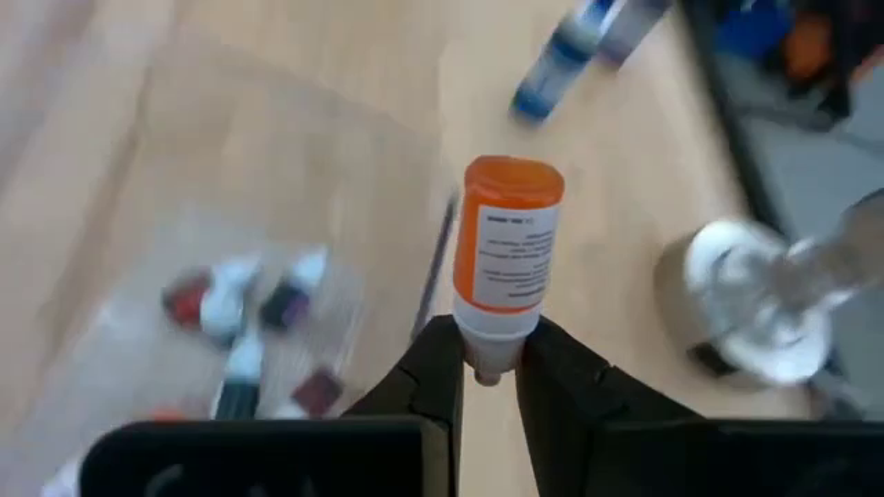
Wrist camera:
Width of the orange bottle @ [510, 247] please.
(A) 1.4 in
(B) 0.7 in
(B)
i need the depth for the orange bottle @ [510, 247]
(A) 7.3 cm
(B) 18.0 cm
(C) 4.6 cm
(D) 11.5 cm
(A)
